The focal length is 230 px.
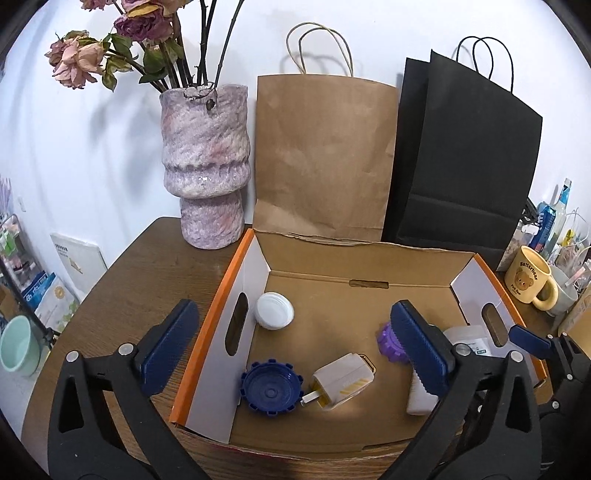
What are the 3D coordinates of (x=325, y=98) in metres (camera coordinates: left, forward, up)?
(-0.042, 0.261, 0.180)

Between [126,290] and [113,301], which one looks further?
[126,290]

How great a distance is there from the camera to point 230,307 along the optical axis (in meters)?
0.183

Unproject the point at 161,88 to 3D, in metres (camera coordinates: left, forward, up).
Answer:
(0.173, 0.215, 0.190)

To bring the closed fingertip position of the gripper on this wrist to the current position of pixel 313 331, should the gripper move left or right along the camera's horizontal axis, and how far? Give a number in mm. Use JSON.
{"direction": "right", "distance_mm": 21}

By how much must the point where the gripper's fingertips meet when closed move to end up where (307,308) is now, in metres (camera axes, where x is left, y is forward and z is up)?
(-0.016, 0.127, -0.053)

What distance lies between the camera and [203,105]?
0.217m

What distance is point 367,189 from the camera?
30.5 centimetres

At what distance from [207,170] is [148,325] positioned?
0.662 feet

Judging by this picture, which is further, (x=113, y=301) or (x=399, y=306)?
(x=113, y=301)

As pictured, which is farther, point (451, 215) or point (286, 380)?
point (451, 215)

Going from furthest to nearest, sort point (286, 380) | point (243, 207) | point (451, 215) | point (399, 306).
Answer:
point (243, 207), point (451, 215), point (286, 380), point (399, 306)

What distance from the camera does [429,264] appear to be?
27.3 centimetres

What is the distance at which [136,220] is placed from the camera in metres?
0.456

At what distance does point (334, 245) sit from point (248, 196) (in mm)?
185

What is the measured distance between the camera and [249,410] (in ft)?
0.488

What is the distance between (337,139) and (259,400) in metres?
0.308

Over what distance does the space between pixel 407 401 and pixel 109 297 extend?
37.5 centimetres

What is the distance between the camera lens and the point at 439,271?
0.913 ft

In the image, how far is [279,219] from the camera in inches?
13.84

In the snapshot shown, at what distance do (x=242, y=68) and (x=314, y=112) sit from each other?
148 millimetres

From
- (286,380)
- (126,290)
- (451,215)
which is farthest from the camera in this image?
(451,215)

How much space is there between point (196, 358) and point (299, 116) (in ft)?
0.974

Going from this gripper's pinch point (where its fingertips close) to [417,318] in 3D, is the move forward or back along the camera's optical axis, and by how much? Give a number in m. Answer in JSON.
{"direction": "back", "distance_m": 0.047}

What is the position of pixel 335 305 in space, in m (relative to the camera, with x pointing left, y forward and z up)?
(-0.050, 0.263, -0.087)

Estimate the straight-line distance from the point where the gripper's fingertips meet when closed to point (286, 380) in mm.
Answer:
100

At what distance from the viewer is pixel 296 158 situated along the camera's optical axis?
30.5 centimetres
